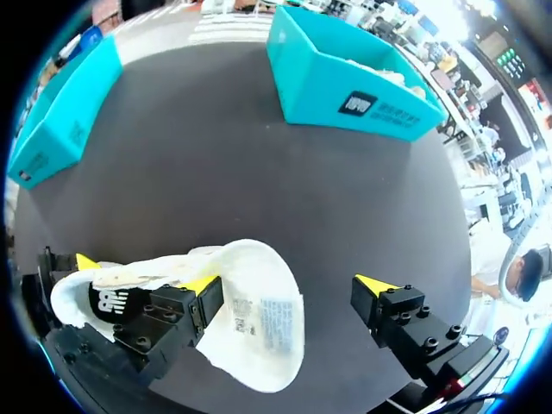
Input: Is pixel (418, 190) more in the foreground than pixel (213, 133)? Reply YES or NO.
Output: NO
Input: Is pixel (344, 308) more in the foreground than pixel (407, 294)? Reply YES or NO.
Output: NO
Input: Is pixel (386, 257) more in the foreground than pixel (317, 277)? Reply YES or NO.
Output: NO
Input: If you stretched a string from pixel (407, 294) straight to pixel (317, 277), how long would it be? No need to be exact.
Output: My estimate is 18 cm.
Input: Find the distance between pixel (213, 133) and pixel (344, 308). No need to be exact.
Output: Just about 33 cm.
Input: I'd like to know the distance between pixel (418, 190) and pixel (368, 230). No need to be exact.
Output: My estimate is 20 cm.
Input: Could you estimate how far pixel (368, 230) is from the camera? No need to be exact.
Output: Depth: 28 cm.
